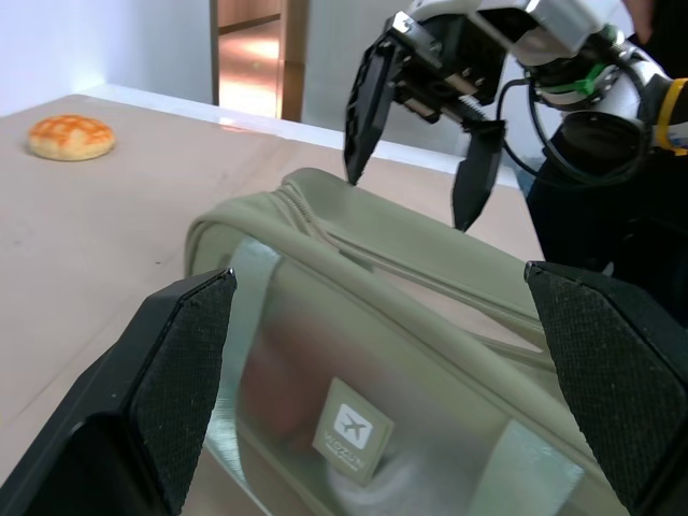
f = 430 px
1. Which is closest to the camera between point 342,187 and point 156,301?
Point 156,301
2. Find the depth of point 187,373.
7 centimeters
3. Can you tell me which is farther away, point 135,60 or point 626,489?
Point 135,60
4. how far away is point 165,321 from the camera in this shot
7 centimeters
5. I need the actual distance from point 187,373 to point 165,321, not the on-screen one.
1 centimeter
